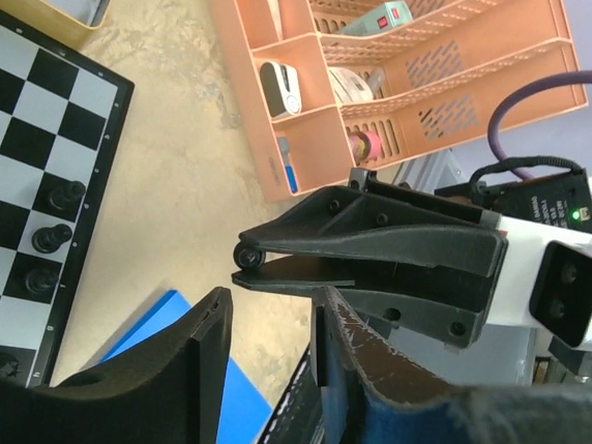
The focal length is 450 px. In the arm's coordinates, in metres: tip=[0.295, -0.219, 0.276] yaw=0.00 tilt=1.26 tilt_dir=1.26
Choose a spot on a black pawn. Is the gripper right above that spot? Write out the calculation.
Black pawn: pixel (48, 238)
Going straight down, the gripper lands at: (54, 331)
Gap right in the image ≈ -0.017 m
Gap up in the image ≈ 0.064 m
Image right, in the arm's axes = (cos(yaw), sin(yaw)) = (cos(0.00), sin(0.00)) = (1.000, 0.000)
Image up, in the arm's axes = (-sin(yaw), cos(yaw)) = (0.000, 1.000)
Move = gap right · image right + gap up · image up = -0.017 · (1.000, 0.000) + 0.064 · (0.000, 1.000) = (-0.017, 0.064) m
Goal = tip + move = (0.295, -0.219) + (-0.017, 0.064) = (0.278, -0.155) m
Distance to move = √((-0.017)² + 0.064²) = 0.066 m
Lined up (within 0.02 m)? 0.066 ≥ 0.02, so no
